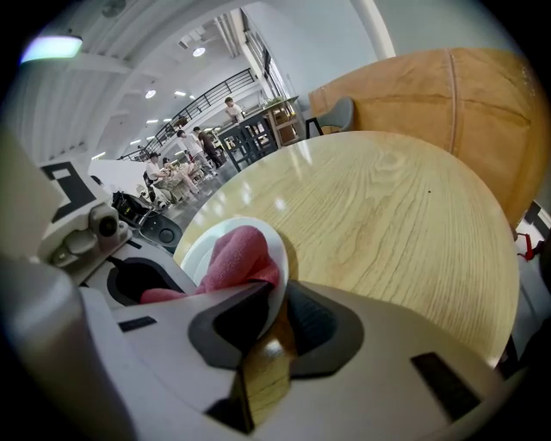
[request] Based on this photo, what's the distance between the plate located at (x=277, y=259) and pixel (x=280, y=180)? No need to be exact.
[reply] 18 cm
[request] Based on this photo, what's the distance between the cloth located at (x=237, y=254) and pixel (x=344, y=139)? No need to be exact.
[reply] 37 cm
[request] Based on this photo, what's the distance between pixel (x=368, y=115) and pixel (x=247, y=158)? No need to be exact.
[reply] 220 cm
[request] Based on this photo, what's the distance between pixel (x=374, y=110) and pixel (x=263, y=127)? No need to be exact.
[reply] 185 cm
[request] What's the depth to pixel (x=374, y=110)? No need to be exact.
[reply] 59 cm
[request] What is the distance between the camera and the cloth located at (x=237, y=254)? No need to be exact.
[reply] 10 cm
